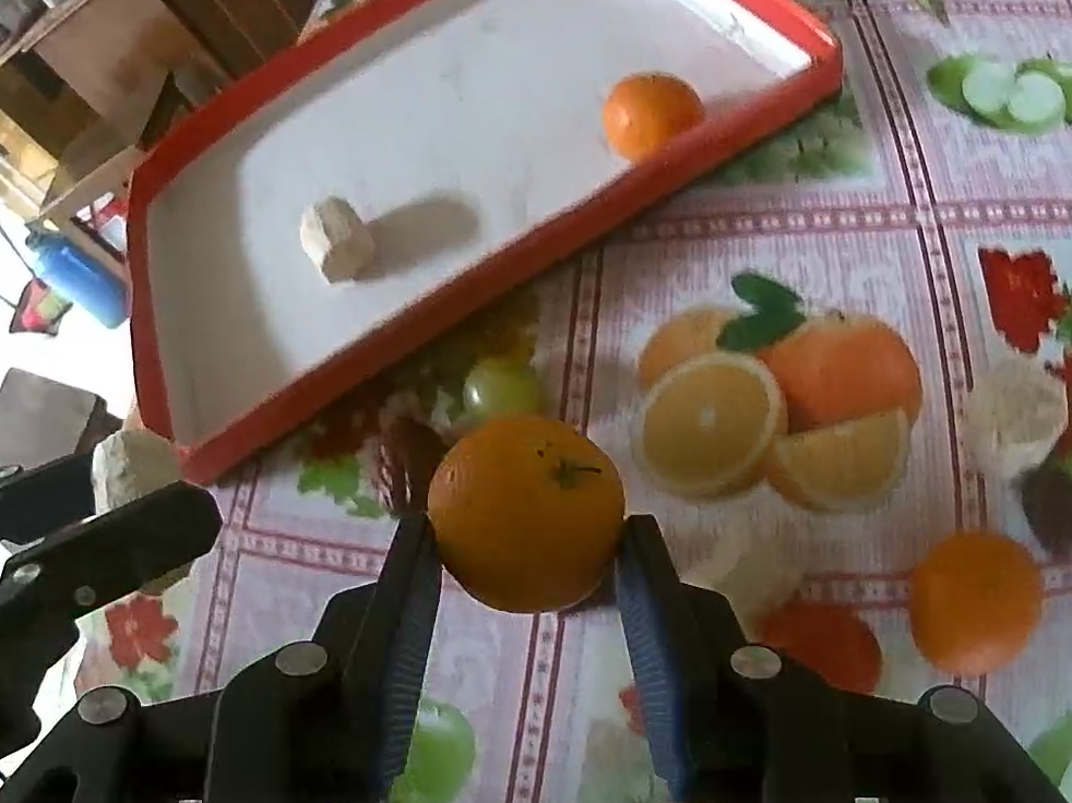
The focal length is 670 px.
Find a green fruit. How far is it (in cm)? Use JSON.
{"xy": [443, 743], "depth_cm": 17.4}
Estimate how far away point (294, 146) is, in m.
0.313
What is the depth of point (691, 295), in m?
0.214
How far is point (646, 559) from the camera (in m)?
0.101
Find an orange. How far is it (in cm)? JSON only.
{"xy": [522, 502], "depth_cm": 10.6}
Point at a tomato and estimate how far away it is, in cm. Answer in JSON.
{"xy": [831, 640], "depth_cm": 13.3}
